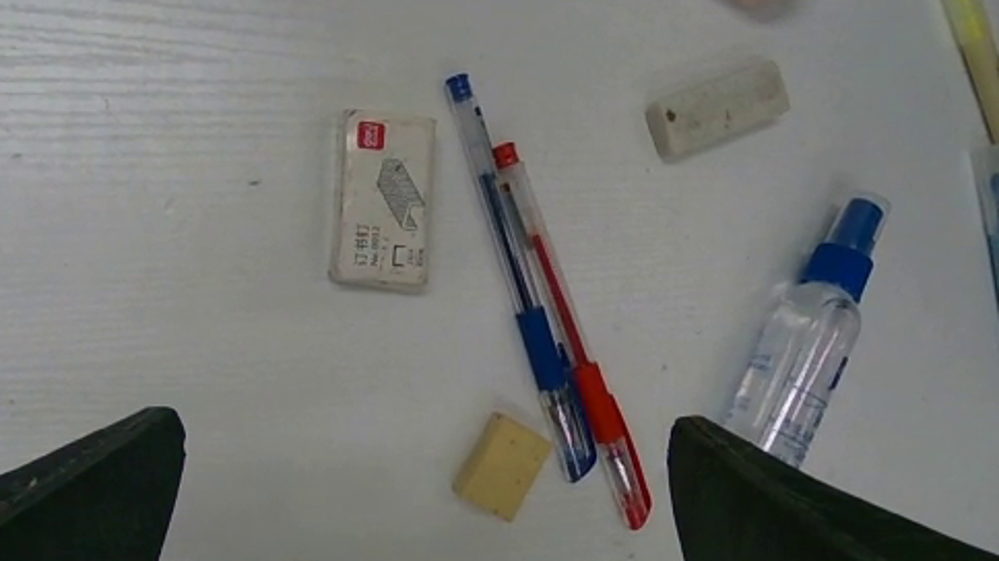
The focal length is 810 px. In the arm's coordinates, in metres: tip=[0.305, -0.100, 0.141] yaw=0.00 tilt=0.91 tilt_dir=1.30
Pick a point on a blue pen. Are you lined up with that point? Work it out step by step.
Blue pen: at (514, 281)
Spot straight below the gripper: (313, 382)
Error right in the picture ≈ 0.070 m
Error up in the picture ≈ 0.034 m
Picture right, in the arm's axes = (cos(yaw), sin(yaw)) = (cos(0.00), sin(0.00)) = (1.000, 0.000)
Picture up, in the arm's axes = (-sin(yaw), cos(yaw)) = (0.000, 1.000)
Move = error right × picture right + error up × picture up = 0.070 × (1.000, 0.000) + 0.034 × (0.000, 1.000) = (0.070, 0.034) m
New position = tip + move = (0.305, -0.100) + (0.070, 0.034) = (0.375, -0.066) m
Length of the move = √(0.070² + 0.034²) = 0.078 m
Lined up (within 0.02 m)? 0.078 ≥ 0.02, so no
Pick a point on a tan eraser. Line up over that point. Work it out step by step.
Tan eraser: at (500, 463)
Spot straight below the gripper: (313, 382)
Error right in the picture ≈ 0.063 m
Error up in the picture ≈ -0.029 m
Picture right, in the arm's axes = (cos(yaw), sin(yaw)) = (cos(0.00), sin(0.00)) = (1.000, 0.000)
Picture up, in the arm's axes = (-sin(yaw), cos(yaw)) = (0.000, 1.000)
Move = error right × picture right + error up × picture up = 0.063 × (1.000, 0.000) + (-0.029) × (0.000, 1.000) = (0.063, -0.029) m
New position = tip + move = (0.305, -0.100) + (0.063, -0.029) = (0.368, -0.129) m
Length of the move = √(0.063² + (-0.029)²) = 0.069 m
Lined up before the move (within 0.02 m)? 0.069 ≥ 0.02, so no
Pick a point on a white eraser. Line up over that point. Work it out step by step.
White eraser: at (380, 199)
Spot straight below the gripper: (313, 382)
Error right in the picture ≈ 0.019 m
Error up in the picture ≈ 0.059 m
Picture right, in the arm's axes = (cos(yaw), sin(yaw)) = (cos(0.00), sin(0.00)) = (1.000, 0.000)
Picture up, in the arm's axes = (-sin(yaw), cos(yaw)) = (0.000, 1.000)
Move = error right × picture right + error up × picture up = 0.019 × (1.000, 0.000) + 0.059 × (0.000, 1.000) = (0.019, 0.059) m
New position = tip + move = (0.305, -0.100) + (0.019, 0.059) = (0.324, -0.041) m
Length of the move = √(0.019² + 0.059²) = 0.062 m
Lined up before the move (within 0.02 m)? 0.062 ≥ 0.02, so no
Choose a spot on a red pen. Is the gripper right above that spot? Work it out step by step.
Red pen: at (566, 335)
Spot straight below the gripper: (313, 382)
Error right in the picture ≈ 0.090 m
Error up in the picture ≈ 0.015 m
Picture right, in the arm's axes = (cos(yaw), sin(yaw)) = (cos(0.00), sin(0.00)) = (1.000, 0.000)
Picture up, in the arm's axes = (-sin(yaw), cos(yaw)) = (0.000, 1.000)
Move = error right × picture right + error up × picture up = 0.090 × (1.000, 0.000) + 0.015 × (0.000, 1.000) = (0.090, 0.015) m
New position = tip + move = (0.305, -0.100) + (0.090, 0.015) = (0.395, -0.085) m
Length of the move = √(0.090² + 0.015²) = 0.091 m
Lined up (within 0.02 m)? 0.091 ≥ 0.02, so no
